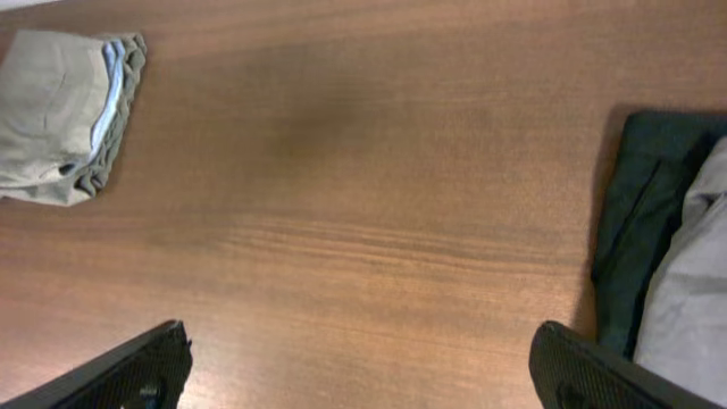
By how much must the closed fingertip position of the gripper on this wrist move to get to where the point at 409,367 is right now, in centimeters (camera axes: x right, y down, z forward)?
(4.6, 11.9, 24.8)

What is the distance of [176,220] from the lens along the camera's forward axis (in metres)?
0.46

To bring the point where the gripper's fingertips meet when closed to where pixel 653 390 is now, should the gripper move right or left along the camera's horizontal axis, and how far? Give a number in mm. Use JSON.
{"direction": "right", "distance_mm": 47}

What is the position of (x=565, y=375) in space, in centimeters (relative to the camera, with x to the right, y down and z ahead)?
(4.5, 3.8, 8.0)

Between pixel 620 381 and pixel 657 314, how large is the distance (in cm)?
28.7

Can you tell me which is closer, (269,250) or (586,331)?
(586,331)

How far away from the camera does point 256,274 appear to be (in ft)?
1.35

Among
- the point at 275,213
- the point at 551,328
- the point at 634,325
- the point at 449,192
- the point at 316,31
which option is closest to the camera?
the point at 551,328

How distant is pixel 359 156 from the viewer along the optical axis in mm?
414

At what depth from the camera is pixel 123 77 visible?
1.733 ft

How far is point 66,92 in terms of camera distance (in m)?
0.54

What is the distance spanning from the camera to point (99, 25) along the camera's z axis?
2.001 feet

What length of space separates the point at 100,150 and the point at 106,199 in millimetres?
68

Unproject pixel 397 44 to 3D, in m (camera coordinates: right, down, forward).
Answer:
(0.044, -0.188, 0.437)

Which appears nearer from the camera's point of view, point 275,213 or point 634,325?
point 634,325

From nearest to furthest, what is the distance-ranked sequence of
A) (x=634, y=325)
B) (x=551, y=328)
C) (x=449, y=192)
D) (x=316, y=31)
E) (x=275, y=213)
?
(x=551, y=328), (x=634, y=325), (x=449, y=192), (x=275, y=213), (x=316, y=31)

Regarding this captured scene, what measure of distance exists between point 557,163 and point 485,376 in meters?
0.21

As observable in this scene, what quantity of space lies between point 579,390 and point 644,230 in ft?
0.98

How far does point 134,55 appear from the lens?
1.772 feet

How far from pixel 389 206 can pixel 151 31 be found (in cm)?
48.2

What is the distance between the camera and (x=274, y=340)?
0.39 metres

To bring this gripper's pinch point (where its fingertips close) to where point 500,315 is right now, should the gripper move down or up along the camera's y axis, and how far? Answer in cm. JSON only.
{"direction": "down", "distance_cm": 6.7}

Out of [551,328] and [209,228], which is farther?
[209,228]

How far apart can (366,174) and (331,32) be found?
202mm

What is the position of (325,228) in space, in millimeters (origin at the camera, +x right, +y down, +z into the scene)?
(-38, 28, 403)

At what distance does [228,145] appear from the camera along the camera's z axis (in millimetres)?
469

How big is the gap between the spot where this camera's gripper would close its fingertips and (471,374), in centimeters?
27.9
